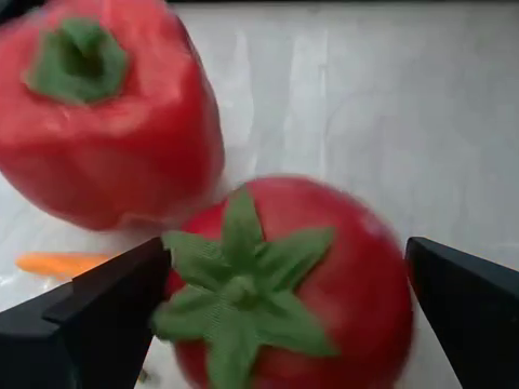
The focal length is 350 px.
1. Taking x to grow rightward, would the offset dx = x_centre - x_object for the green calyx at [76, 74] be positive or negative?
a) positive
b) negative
a
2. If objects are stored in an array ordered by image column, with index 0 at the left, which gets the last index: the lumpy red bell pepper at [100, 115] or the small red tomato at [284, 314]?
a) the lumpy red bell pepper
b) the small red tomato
b
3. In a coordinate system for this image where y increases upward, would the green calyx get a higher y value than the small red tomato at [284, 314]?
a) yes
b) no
a
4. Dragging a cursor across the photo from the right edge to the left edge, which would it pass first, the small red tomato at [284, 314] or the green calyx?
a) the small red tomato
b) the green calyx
a
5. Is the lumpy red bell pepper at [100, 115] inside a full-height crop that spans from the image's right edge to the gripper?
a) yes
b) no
b
